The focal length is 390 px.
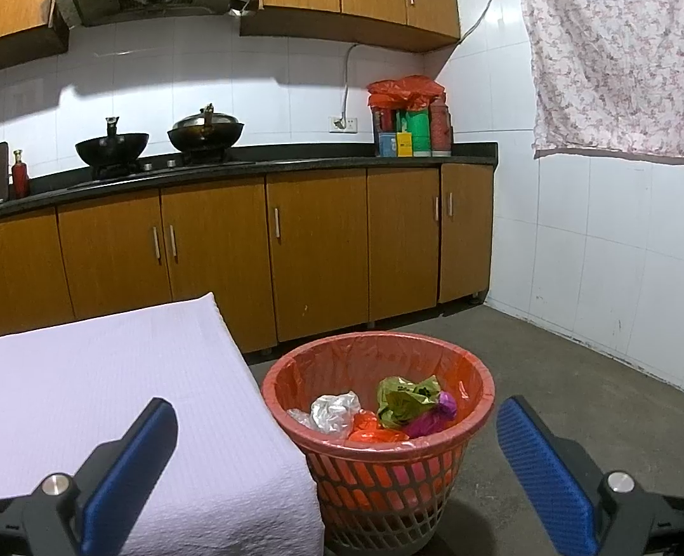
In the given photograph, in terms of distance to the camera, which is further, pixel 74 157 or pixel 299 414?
pixel 74 157

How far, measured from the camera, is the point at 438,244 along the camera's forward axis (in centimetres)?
175.0

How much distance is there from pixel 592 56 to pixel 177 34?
6.119ft

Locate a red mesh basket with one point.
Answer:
(386, 490)

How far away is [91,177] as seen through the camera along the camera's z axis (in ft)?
4.899

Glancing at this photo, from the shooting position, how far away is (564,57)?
50.29 inches

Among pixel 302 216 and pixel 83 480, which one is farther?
pixel 302 216

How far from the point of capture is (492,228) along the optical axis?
188.3 cm

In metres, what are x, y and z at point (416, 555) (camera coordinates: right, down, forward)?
(0.110, 0.400, 0.454)

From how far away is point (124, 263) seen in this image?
118.2cm

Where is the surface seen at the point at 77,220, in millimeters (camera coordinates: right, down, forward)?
(-880, -201, 1074)

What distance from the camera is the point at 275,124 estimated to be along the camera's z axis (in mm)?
1846

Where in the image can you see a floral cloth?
(658, 26)

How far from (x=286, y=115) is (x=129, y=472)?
199.6 cm

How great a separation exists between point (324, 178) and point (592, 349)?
4.407ft

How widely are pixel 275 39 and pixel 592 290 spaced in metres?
1.921

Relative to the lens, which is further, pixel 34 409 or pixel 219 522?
pixel 34 409

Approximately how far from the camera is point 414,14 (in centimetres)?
162.9

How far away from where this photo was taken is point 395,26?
1.657 m
